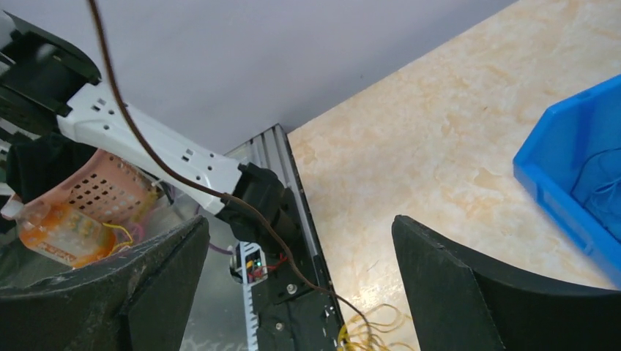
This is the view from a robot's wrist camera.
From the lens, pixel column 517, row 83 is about 19 inches away.
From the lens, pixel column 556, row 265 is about 13 inches away.
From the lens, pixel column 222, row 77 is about 25 inches away.
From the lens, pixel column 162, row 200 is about 29 inches away.
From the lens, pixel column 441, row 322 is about 4 inches away.
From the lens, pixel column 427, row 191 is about 17 inches away.
